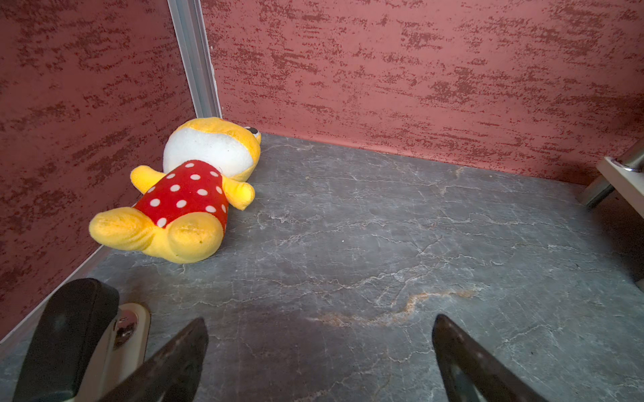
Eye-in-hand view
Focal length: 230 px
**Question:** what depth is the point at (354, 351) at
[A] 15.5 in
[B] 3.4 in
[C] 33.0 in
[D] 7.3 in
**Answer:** [D]

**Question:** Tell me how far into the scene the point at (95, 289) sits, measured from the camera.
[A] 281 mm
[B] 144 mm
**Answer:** [B]

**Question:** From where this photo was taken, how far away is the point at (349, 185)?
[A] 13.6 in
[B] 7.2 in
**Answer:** [A]

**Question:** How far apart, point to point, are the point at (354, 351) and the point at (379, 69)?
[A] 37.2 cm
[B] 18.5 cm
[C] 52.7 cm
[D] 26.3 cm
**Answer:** [A]

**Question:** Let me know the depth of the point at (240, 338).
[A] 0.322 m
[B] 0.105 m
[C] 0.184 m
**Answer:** [C]

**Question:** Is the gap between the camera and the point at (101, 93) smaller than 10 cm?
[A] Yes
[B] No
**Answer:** [B]

